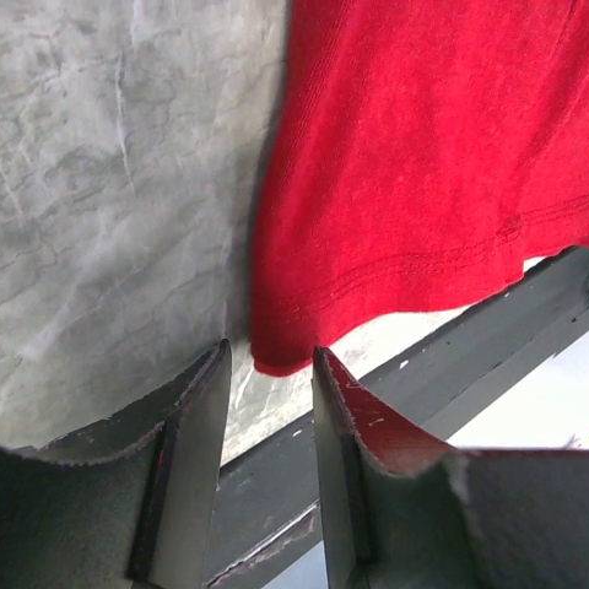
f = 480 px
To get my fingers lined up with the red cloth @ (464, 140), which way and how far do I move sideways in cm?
Around 6.2 centimeters right.
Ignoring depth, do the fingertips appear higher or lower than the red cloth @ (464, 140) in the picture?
In the picture, the fingertips appear lower than the red cloth @ (464, 140).
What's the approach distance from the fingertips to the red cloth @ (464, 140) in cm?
Roughly 5.6 centimeters ahead of the tips.
